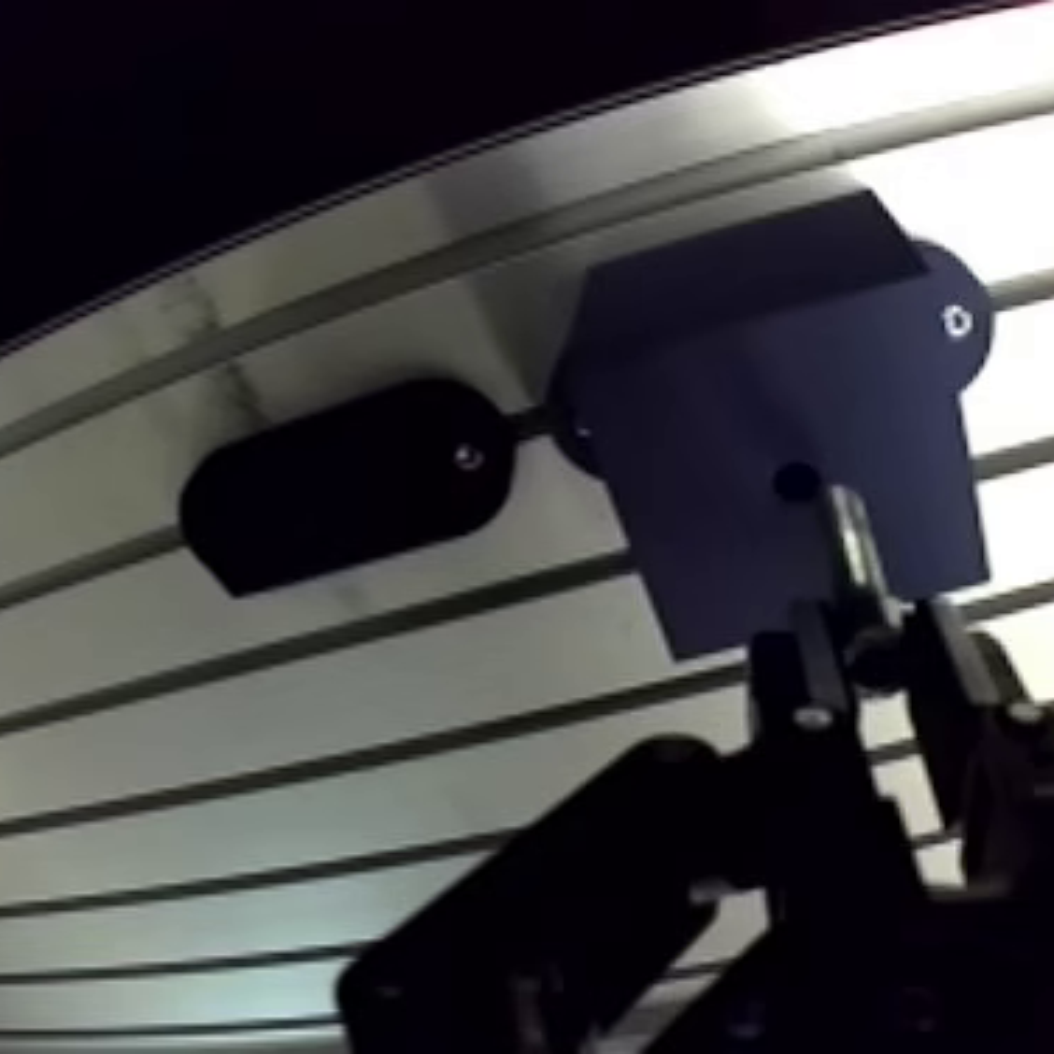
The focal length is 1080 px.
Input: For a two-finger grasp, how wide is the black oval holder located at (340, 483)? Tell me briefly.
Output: The black oval holder located at (340, 483): about 4.5cm.
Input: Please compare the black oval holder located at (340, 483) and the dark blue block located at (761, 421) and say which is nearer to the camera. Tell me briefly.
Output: I'd say the dark blue block.
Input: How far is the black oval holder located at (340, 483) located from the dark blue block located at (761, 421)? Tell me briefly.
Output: About 13.0cm.
